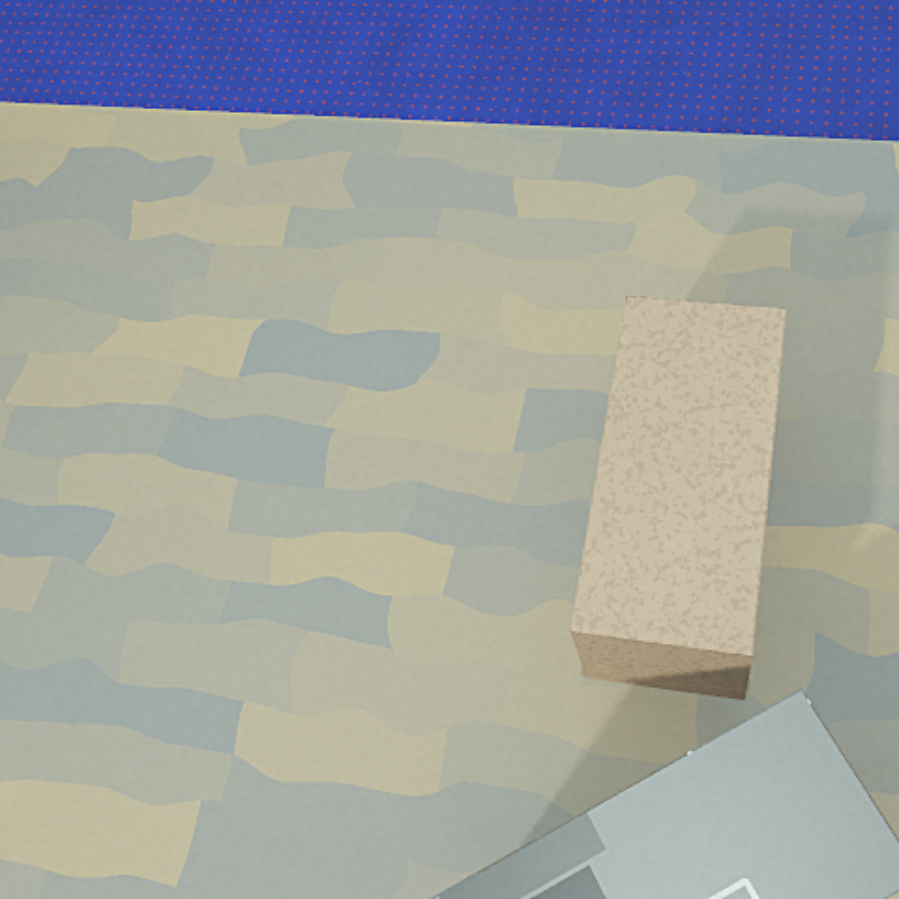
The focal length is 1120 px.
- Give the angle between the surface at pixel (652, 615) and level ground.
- about 0 degrees
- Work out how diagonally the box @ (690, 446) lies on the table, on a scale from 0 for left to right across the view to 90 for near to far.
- about 78 degrees
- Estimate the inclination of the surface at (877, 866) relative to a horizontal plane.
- about 0 degrees
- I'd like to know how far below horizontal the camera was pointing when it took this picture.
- about 62 degrees
